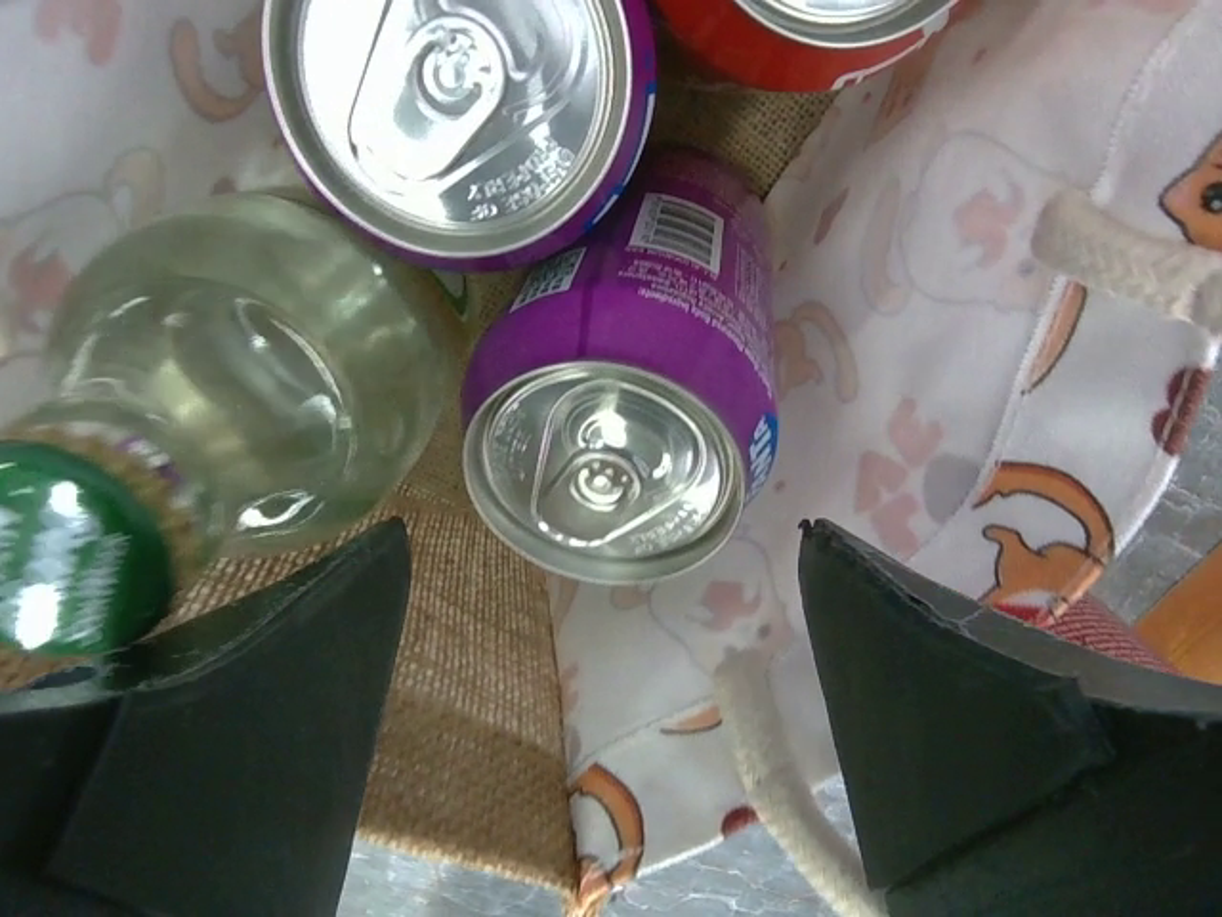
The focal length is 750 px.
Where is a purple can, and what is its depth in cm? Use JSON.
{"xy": [621, 392], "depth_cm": 13.1}
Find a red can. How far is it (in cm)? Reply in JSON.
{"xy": [799, 46], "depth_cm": 12.0}
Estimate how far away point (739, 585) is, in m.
0.185
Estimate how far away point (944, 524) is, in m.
0.154
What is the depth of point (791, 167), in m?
0.229
